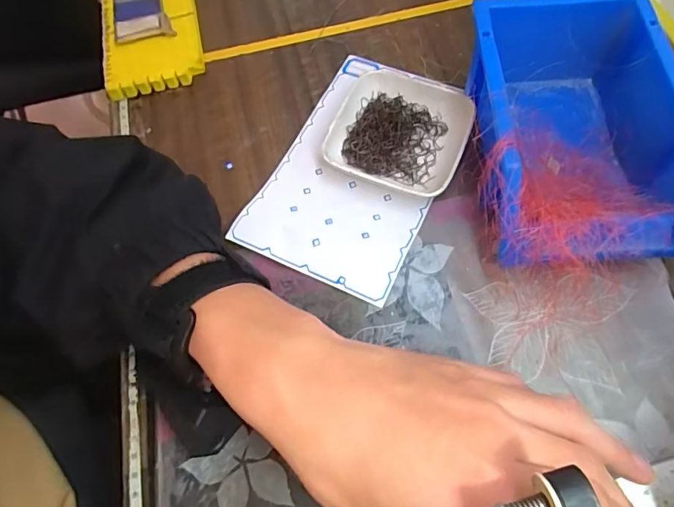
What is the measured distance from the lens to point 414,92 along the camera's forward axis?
0.369 meters

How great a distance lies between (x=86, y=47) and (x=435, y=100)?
648mm

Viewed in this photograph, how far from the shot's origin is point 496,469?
174mm

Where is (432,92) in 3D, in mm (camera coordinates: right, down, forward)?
(76, -127, 363)

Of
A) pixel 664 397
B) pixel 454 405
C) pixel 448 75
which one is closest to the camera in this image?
pixel 454 405

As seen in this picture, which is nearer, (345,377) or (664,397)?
(345,377)

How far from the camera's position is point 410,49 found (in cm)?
40.7

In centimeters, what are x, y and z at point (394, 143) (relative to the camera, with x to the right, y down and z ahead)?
(4.4, -8.4, 35.6)

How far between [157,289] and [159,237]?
31mm

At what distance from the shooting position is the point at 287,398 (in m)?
0.194

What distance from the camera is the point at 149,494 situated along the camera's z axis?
0.936 ft

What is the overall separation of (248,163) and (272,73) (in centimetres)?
9.6

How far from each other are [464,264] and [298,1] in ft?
1.011

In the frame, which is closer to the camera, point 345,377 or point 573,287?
point 345,377

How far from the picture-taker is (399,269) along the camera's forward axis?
0.320 m

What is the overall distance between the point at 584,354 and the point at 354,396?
0.177 metres

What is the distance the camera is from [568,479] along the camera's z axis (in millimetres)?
152

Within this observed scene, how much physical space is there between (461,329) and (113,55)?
0.367m

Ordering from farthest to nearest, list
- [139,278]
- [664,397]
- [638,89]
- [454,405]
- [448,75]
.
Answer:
1. [448,75]
2. [638,89]
3. [664,397]
4. [139,278]
5. [454,405]

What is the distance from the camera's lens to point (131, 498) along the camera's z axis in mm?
285

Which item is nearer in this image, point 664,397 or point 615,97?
point 664,397

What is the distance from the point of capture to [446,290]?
31.4 cm

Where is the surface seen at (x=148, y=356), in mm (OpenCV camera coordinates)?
(-107, 58, 285)
